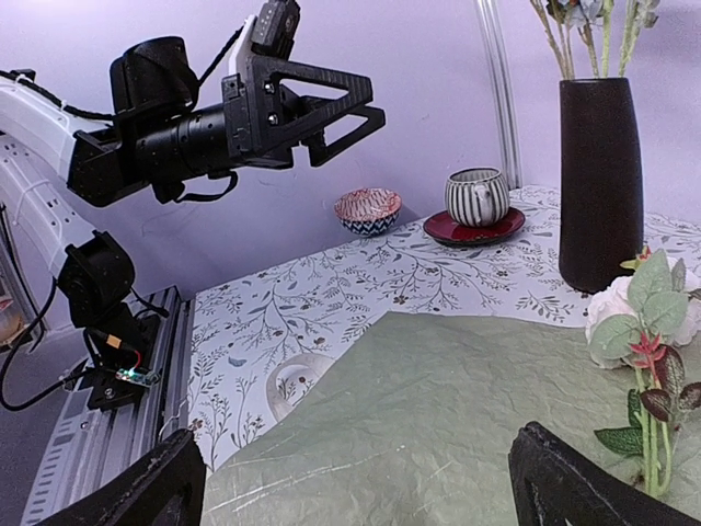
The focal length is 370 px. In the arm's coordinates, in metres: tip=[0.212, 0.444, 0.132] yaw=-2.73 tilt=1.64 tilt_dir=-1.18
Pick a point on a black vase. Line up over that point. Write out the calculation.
Black vase: at (602, 224)
Where the gripper would land: below the image
Gap right in the image ≈ 0.239 m
Gap up in the image ≈ 0.228 m
Image right, in the arm's axes = (cos(yaw), sin(yaw)) = (cos(-2.73), sin(-2.73)) = (-0.916, -0.400)
Image up, in the arm's axes = (-sin(yaw), cos(yaw)) = (0.400, -0.916)
Move = gap right × image right + gap up × image up = 0.239 × (-0.916, -0.400) + 0.228 × (0.400, -0.916) = (-0.128, -0.304) m
Target = tip + move = (0.212, 0.444) + (-0.128, -0.304) = (0.084, 0.140) m
Length of the move = √((-0.128)² + (-0.304)²) = 0.330 m
Lined up already (within 0.02 m)? 0.330 ≥ 0.02, so no
